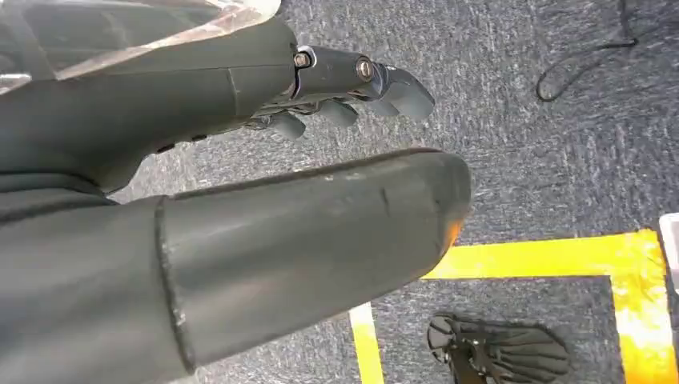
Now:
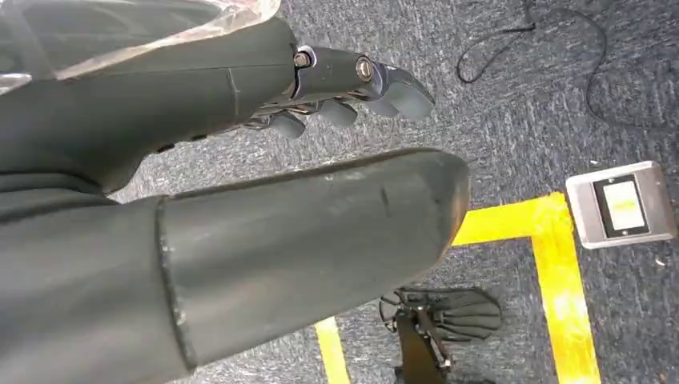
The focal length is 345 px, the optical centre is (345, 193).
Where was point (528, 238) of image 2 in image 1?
[607, 278]
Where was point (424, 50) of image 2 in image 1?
[496, 63]
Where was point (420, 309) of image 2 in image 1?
[476, 343]
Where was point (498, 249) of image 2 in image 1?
[569, 285]
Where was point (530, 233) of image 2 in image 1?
[610, 272]
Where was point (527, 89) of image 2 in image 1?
[618, 111]
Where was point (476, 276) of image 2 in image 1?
[541, 312]
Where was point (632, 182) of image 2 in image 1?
out of view
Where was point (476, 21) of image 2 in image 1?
[560, 32]
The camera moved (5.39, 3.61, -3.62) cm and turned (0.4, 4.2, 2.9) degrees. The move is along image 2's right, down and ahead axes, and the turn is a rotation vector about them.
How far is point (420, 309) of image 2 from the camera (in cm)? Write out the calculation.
In image 1: (476, 343)
Lens distortion: small
With the camera's turn undone = (476, 343) rotated by (-0.4, -4.2, -2.9) degrees = (455, 336)
Parallax in x = 455 - 420 = 35 px
Pixels from centre = 455 - 345 = 110 px
Depth = (focal length * move right - pixels from centre * move ahead) / parallax = (345 * 5.39 - 110 * (-3.62)) / 35 = (1859.55 - (-398.2)) / 35 = 2257.75 / 35 = 64.5 cm
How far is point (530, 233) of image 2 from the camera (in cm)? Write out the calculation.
In image 1: (610, 272)
Lens distortion: small
With the camera's turn undone = (610, 272) rotated by (-0.4, -4.2, -2.9) degrees = (576, 258)
Parallax in x = 576 - 530 = 46 px
Pixels from centre = 576 - 345 = 231 px
Depth = (focal length * move right - pixels from centre * move ahead) / parallax = (345 * 5.39 - 231 * (-3.62)) / 46 = (1859.55 - (-836.22)) / 46 = 2695.77 / 46 = 58.6 cm
